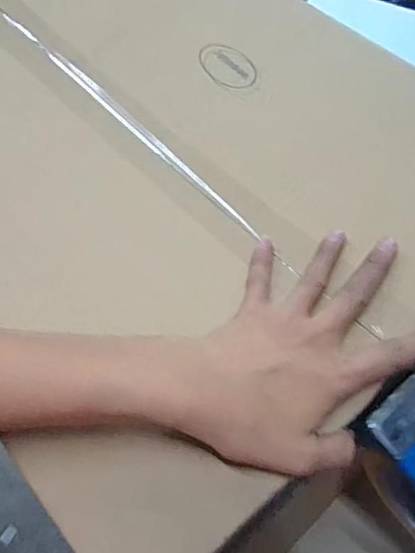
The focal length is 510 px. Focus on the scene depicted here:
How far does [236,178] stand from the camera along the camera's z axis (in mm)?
386

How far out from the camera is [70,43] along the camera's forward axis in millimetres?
461

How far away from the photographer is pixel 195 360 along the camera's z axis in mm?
250

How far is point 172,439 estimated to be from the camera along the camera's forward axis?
274mm

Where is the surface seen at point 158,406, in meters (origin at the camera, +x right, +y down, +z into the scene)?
(-0.022, 0.061, 0.238)

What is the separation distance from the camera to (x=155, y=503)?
0.862ft

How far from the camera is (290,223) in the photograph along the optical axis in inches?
14.04

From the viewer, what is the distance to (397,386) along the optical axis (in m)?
0.340

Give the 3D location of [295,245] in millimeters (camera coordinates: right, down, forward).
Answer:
(59, -20, 343)

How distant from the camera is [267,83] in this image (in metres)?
0.420

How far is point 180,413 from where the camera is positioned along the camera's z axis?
239 millimetres

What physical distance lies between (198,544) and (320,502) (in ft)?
1.189

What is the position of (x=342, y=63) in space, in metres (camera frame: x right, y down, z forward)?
(0.108, -0.169, 0.413)
